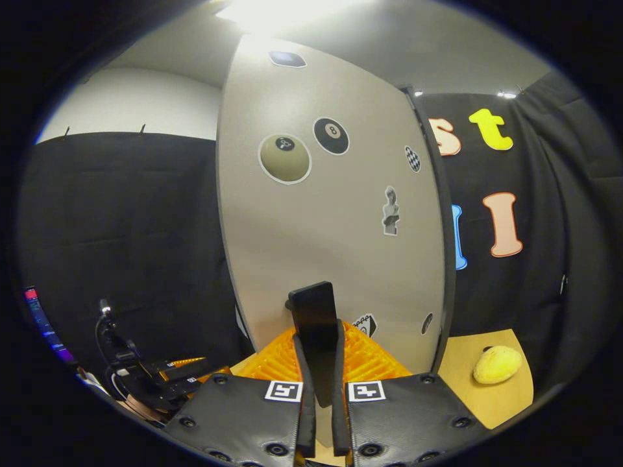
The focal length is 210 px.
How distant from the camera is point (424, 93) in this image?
71.3cm

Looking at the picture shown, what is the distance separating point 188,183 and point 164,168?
0.689ft

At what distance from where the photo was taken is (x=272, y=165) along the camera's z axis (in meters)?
0.133

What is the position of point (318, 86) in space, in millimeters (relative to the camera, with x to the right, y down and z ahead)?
(4, -169, 159)

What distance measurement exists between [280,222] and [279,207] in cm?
1.2

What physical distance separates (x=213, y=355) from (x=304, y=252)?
1439 mm

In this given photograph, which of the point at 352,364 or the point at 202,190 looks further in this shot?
the point at 202,190

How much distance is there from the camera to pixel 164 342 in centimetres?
76.6

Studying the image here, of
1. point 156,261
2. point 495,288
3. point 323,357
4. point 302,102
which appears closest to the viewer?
point 323,357

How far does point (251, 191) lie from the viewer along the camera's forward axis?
0.402 feet

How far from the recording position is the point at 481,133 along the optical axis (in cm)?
60.4

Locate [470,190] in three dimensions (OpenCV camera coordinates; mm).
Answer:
(657, -212, 660)

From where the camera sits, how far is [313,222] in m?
0.147

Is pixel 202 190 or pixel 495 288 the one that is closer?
pixel 495 288

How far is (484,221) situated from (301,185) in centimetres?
86.7

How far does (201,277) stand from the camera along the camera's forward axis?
1040mm

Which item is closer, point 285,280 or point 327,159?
point 285,280

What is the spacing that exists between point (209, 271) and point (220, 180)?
3.571 ft

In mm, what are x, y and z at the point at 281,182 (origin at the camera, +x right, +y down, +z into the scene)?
(-20, -39, 136)

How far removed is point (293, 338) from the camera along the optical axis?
0.110m

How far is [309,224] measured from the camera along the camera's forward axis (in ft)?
0.475

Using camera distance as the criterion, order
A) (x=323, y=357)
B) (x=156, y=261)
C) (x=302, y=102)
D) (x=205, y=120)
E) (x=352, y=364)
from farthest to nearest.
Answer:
(x=205, y=120), (x=156, y=261), (x=302, y=102), (x=323, y=357), (x=352, y=364)

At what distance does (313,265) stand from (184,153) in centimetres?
144.3
